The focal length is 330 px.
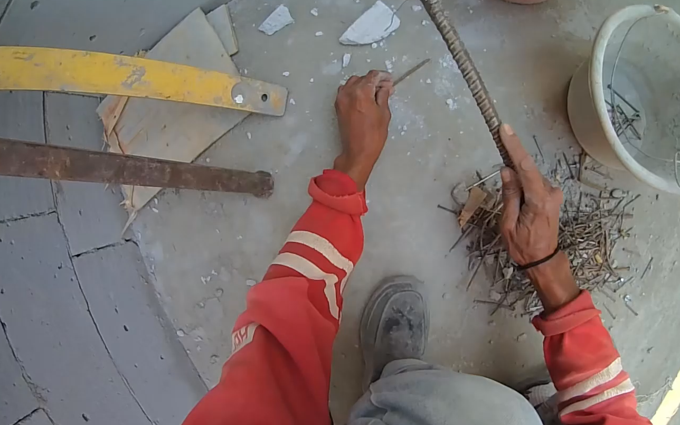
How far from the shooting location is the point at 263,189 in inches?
20.79

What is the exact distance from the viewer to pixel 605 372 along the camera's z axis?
0.236 m

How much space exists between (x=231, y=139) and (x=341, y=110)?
9.51 inches

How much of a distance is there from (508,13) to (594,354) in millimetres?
532

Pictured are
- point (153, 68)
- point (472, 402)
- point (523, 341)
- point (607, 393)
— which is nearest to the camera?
point (472, 402)

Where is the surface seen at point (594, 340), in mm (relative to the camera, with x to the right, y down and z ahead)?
(280, 150, 259)

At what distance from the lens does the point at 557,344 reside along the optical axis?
293mm

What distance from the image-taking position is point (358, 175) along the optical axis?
42.3 centimetres

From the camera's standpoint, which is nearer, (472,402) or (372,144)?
(472,402)

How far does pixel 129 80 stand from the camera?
1.040 feet

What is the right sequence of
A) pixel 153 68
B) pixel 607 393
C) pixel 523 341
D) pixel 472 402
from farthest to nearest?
pixel 523 341 → pixel 153 68 → pixel 607 393 → pixel 472 402

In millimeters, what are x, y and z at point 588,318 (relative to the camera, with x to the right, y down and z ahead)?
(278, 127, 274)

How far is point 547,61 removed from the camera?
16.47 inches

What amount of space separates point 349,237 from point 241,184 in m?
0.207

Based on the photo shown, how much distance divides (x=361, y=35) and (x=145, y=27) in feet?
1.382

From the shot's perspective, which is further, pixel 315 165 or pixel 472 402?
pixel 315 165

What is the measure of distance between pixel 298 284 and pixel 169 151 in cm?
43.0

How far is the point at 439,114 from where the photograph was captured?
47.2 cm

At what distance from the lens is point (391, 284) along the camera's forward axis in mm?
493

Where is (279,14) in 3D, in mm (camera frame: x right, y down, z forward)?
(-113, -338, 479)

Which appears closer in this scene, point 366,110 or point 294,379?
point 294,379

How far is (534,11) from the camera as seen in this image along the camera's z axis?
1.338 feet

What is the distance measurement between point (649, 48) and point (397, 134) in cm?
45.6
